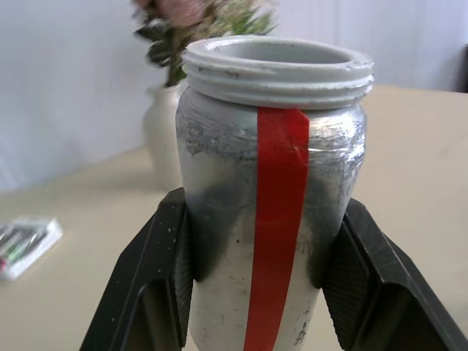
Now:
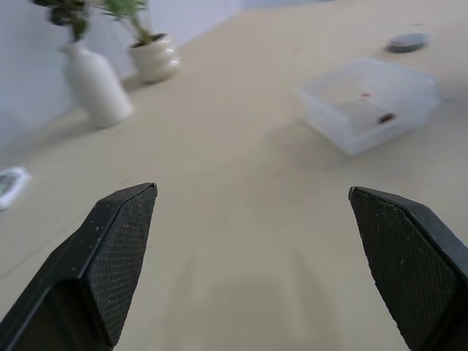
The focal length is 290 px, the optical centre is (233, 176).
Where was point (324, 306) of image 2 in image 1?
out of view
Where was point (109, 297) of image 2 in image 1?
on the gripper
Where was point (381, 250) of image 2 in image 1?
on the gripper
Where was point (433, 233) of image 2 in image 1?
on the gripper
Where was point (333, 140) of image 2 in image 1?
out of view
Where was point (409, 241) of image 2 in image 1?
on the gripper
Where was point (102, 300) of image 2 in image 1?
on the gripper
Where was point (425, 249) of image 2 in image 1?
on the gripper
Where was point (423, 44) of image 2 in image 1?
out of view
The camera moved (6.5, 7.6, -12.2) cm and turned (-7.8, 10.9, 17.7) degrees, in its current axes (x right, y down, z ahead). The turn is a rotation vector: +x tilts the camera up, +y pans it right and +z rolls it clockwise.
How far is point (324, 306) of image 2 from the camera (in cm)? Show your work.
Same point in image 1: out of view, so can't triangulate
Estimated depth ≈ 18.0 cm
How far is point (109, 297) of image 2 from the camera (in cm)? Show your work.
Same point in image 1: it moves with the camera, so can't triangulate
Estimated depth ≈ 6.5 cm
